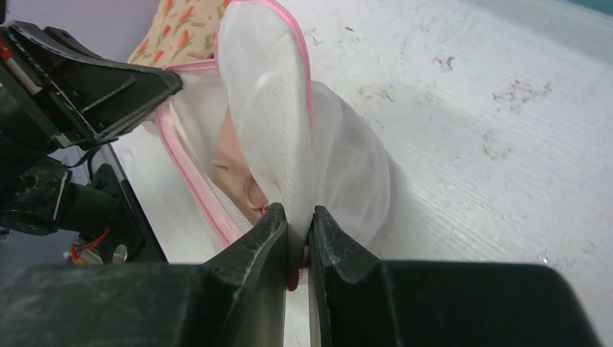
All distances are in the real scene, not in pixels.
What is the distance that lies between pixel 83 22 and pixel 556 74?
0.687m

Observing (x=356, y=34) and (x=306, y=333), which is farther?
(x=356, y=34)

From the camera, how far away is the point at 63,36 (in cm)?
25.8

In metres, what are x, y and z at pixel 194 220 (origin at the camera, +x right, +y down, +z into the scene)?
(-0.132, 0.057, 0.376)

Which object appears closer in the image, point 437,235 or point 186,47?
point 437,235

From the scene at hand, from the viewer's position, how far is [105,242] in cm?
43.5

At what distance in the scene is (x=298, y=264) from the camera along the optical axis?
0.119 m

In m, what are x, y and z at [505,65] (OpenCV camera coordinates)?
(0.166, -0.089, 0.256)

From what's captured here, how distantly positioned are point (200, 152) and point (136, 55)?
1.197ft

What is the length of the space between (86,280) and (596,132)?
0.288 metres

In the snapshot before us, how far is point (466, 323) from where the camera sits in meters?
0.030

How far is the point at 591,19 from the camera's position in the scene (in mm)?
236

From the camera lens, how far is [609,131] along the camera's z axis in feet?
0.682

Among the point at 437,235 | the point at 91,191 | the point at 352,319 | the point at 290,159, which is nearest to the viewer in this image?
the point at 352,319

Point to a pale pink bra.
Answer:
(235, 170)

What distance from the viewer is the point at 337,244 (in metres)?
0.093

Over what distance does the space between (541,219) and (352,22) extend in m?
0.272

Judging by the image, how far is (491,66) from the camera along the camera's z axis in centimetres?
26.2
